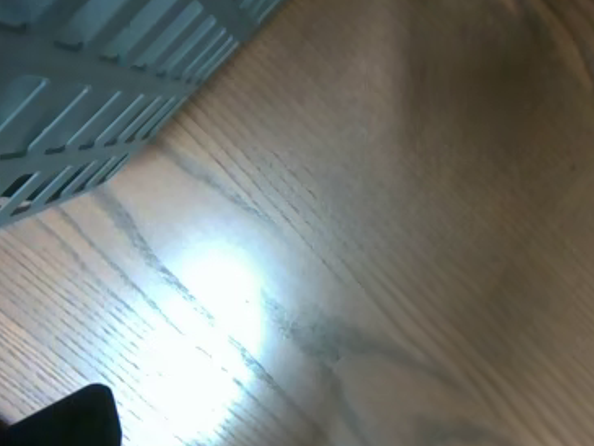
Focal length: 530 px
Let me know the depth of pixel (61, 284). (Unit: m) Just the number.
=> 0.324
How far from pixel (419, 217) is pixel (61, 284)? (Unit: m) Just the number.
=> 0.210
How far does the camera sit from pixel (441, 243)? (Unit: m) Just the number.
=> 0.302
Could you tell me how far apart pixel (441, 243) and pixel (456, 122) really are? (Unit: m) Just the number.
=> 0.070
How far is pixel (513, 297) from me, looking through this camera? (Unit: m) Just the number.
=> 0.303
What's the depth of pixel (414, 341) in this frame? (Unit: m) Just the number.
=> 0.311
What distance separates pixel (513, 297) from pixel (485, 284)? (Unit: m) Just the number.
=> 0.019
